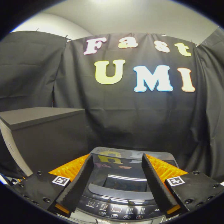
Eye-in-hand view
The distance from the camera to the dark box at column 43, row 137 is 9 inches.
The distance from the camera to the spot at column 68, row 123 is 13 inches.
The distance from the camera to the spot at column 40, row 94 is 34 inches.
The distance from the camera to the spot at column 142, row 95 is 34 inches.
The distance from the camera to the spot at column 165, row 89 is 32 inches.
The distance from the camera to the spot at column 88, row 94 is 39 inches.
